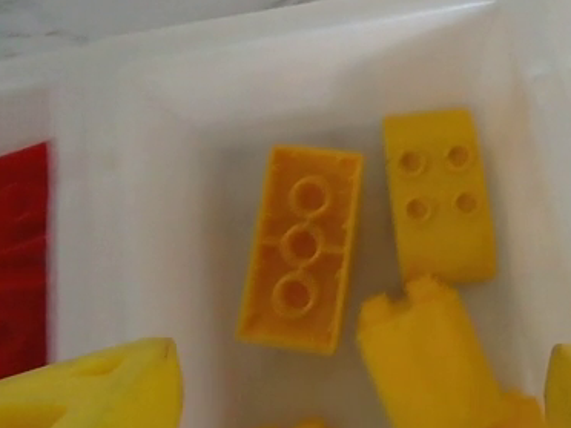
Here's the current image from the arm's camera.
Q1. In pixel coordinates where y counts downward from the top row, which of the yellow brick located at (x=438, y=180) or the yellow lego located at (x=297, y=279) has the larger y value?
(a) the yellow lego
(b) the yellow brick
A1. (a)

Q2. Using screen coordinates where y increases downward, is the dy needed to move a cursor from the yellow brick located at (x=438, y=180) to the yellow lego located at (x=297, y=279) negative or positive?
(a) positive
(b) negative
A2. (a)

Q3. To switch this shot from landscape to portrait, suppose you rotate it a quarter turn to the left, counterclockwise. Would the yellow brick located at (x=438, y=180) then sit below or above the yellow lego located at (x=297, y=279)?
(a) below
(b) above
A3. (b)

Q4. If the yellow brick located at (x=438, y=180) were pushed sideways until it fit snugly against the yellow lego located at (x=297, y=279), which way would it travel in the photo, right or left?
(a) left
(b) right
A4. (a)

